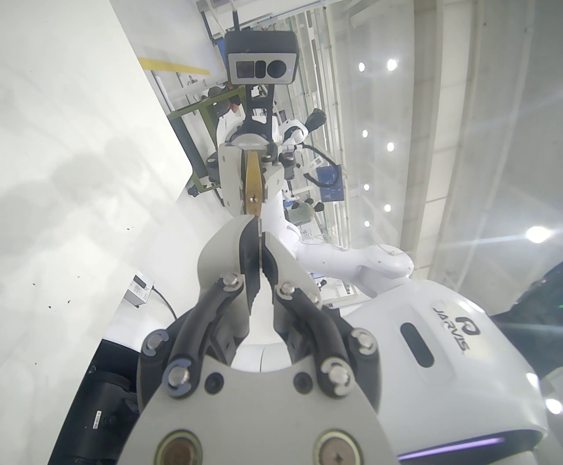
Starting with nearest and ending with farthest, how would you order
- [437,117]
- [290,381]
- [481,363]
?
[290,381] < [481,363] < [437,117]

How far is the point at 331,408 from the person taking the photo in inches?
2.07

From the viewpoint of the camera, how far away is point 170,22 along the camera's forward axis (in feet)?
8.436

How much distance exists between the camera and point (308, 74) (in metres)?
4.619

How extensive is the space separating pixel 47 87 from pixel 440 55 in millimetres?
4358

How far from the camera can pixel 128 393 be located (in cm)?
59.8

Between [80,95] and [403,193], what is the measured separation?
5.320m

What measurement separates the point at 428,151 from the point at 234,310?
4731mm

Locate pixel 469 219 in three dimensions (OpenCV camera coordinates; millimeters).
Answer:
(3482, -270, 3405)

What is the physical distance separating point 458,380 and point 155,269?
4.511 ft

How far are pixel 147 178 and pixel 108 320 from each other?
286 millimetres

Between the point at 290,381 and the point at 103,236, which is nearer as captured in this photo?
the point at 290,381

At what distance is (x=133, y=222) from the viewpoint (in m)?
0.364

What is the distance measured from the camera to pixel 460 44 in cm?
244.3

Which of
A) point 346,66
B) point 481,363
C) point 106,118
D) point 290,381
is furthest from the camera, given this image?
point 346,66

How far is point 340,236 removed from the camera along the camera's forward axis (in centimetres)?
562.2

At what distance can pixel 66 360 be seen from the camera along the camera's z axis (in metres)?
0.206

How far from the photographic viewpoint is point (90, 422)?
477mm

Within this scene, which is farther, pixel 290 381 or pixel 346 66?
pixel 346 66

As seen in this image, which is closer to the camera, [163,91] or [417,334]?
[417,334]

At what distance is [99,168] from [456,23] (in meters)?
4.247

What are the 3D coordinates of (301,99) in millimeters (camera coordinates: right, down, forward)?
(855, -3220, 4919)

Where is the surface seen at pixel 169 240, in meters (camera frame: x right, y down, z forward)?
(-0.686, 0.038, 1.490)
